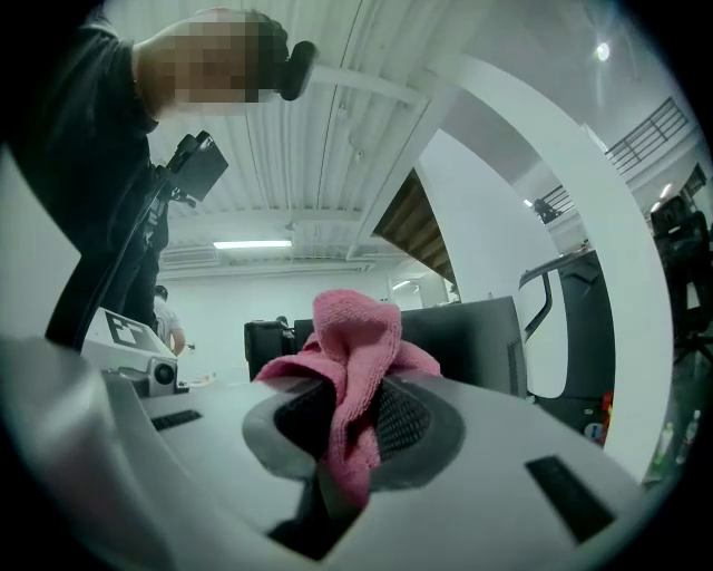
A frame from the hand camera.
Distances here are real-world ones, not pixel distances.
measured distance the point at 230,347 to the point at 210,239: 2.16 meters
measured distance the point at 401,148 to the point at 425,252: 1.87 meters
measured distance the point at 400,267 to the point at 212,334: 4.79 meters
the point at 321,196 or the point at 212,334 in front: The point at 321,196
nearest to cam (the point at 230,347|the point at 401,148): The point at 401,148
depth margin the point at 400,267 over the point at 425,252: 1.66 meters
depth to the point at 210,239: 2.49 meters
